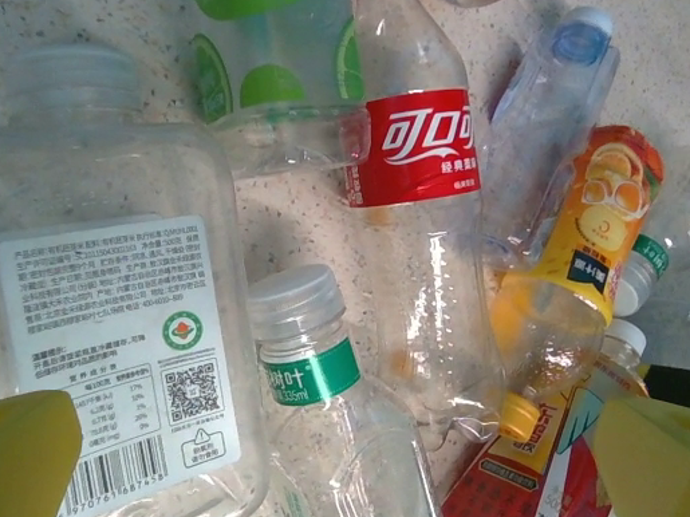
The orange-label bottle seen at (618, 172) sits 0.289 meters from the gripper's fingertips.
